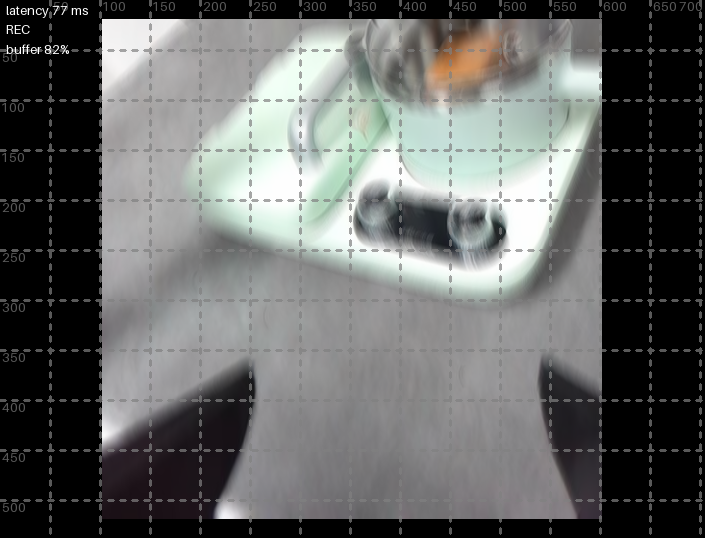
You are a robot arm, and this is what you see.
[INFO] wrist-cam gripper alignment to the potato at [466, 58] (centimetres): right 5, up 9
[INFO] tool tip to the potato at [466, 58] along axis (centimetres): 29
